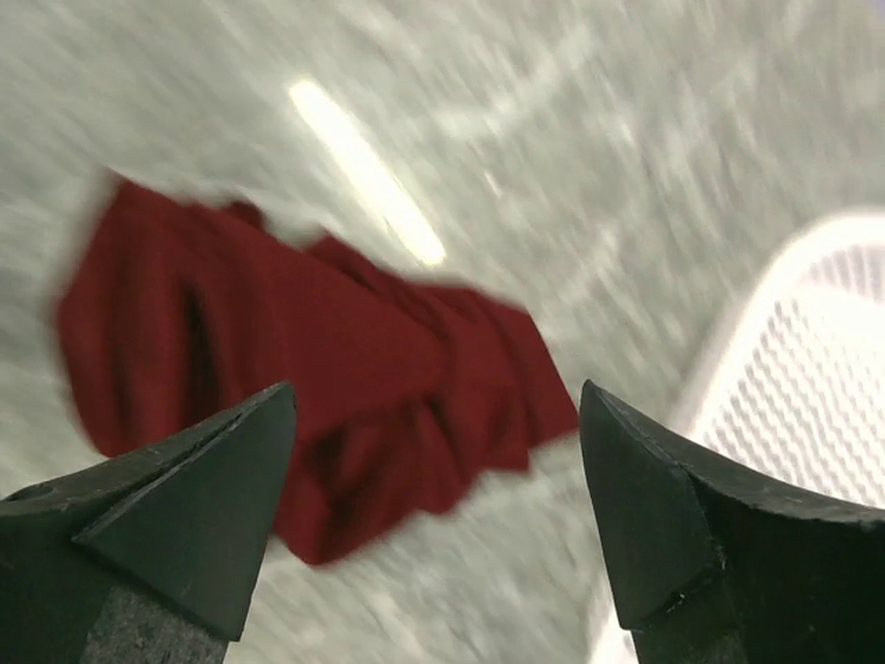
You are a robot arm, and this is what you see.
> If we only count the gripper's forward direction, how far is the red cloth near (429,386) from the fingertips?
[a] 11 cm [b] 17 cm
a
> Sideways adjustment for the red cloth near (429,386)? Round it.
Left: 1 cm.
